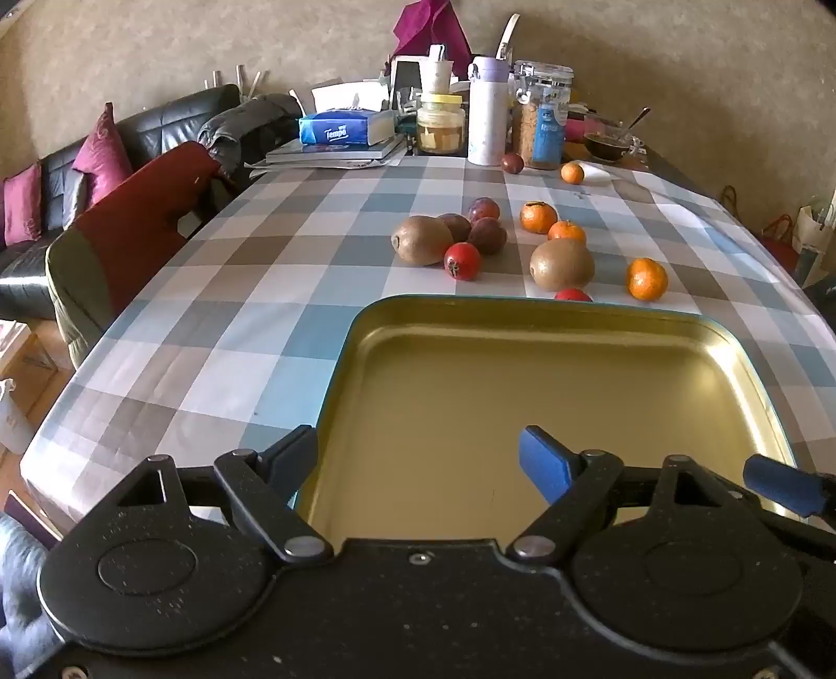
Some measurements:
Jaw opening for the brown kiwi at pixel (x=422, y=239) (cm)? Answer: Close to 4.9 centimetres.
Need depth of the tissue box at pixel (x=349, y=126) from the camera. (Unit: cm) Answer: Approximately 62.9 centimetres.
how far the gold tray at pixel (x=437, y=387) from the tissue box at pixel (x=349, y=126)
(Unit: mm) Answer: Estimated: 579 millimetres.
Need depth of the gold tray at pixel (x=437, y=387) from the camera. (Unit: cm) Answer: Its depth is about 26.1 centimetres.
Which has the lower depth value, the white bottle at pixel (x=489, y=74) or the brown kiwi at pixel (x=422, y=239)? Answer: The brown kiwi is in front.
